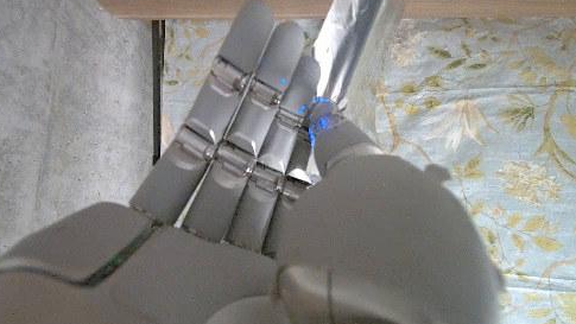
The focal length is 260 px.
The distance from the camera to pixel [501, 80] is 0.589 m.
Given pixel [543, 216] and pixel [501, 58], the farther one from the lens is pixel [501, 58].
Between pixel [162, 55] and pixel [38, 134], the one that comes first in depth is pixel [38, 134].
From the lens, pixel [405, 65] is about 0.618 m away.
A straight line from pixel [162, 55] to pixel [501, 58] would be 0.766 m long.
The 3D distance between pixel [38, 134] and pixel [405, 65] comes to 0.749 m.
